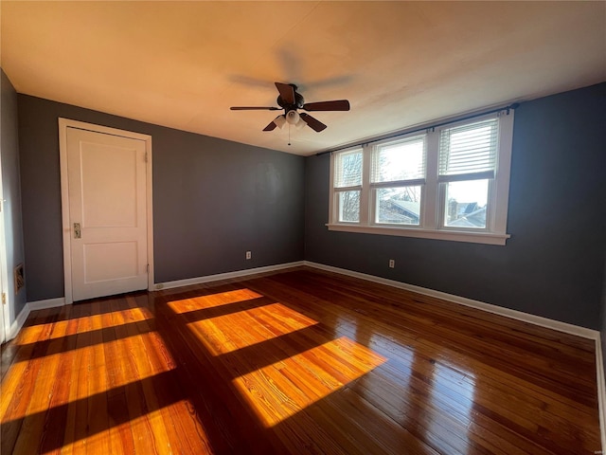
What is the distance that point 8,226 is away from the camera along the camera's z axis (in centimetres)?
221

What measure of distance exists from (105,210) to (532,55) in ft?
15.0

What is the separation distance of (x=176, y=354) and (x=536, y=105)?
13.7 feet

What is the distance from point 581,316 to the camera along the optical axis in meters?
2.38

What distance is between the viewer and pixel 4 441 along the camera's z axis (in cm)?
120

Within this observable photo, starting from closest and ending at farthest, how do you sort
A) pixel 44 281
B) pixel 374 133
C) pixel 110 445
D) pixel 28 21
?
pixel 110 445
pixel 28 21
pixel 44 281
pixel 374 133

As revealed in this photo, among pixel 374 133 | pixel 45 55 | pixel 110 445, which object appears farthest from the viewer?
pixel 374 133

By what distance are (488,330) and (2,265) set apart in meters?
4.37

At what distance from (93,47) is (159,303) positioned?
2.60 m

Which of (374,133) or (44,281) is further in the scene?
(374,133)

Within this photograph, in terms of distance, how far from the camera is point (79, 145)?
2.95 m

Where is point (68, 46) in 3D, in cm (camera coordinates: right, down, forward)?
(-174, -134, 184)

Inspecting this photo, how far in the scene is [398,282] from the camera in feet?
12.4

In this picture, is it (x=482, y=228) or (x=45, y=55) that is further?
(x=482, y=228)

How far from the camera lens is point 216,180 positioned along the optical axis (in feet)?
13.3

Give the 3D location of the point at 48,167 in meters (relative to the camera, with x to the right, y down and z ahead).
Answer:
(-2.86, -0.68, 2.79)

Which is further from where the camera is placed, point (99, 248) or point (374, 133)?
point (374, 133)

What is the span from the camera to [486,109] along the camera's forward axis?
2811 mm

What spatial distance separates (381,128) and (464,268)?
2182mm

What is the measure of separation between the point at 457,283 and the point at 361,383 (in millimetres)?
2202

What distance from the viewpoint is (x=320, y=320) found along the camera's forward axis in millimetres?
2666

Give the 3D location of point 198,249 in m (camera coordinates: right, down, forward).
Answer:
(-1.67, 0.36, 3.96)

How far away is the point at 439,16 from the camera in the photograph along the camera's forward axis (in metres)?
1.53
